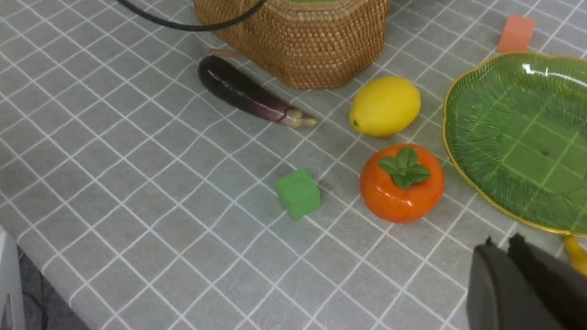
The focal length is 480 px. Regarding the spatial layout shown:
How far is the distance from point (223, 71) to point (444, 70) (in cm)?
28.6

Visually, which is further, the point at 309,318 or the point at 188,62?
the point at 188,62

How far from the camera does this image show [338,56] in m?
0.568

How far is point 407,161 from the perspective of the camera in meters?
0.480

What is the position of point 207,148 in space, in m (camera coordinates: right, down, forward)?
(-0.102, -0.019, 0.578)

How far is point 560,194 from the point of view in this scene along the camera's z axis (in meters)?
0.511

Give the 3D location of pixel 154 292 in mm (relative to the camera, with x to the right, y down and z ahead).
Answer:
(-136, 125, 482)

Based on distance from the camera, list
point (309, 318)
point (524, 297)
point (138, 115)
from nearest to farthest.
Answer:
point (524, 297) → point (309, 318) → point (138, 115)

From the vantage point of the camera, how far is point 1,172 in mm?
578

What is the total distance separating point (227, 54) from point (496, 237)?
410mm

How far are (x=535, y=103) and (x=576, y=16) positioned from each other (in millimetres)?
193

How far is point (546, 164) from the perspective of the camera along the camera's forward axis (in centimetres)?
53.4

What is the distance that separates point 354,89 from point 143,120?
0.267 meters

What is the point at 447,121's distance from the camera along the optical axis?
1.791 feet

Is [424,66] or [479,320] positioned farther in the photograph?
[424,66]

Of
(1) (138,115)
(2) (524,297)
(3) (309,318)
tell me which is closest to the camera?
(2) (524,297)

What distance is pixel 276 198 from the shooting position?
20.98 inches

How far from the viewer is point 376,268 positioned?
479 millimetres

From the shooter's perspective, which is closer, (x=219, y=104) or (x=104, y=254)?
(x=104, y=254)

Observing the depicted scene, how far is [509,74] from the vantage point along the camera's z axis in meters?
0.582

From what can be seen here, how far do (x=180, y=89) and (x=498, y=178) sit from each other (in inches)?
15.98

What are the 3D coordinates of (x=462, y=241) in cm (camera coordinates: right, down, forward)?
(17.4, 7.8, 48.9)

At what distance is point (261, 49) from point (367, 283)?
316 mm
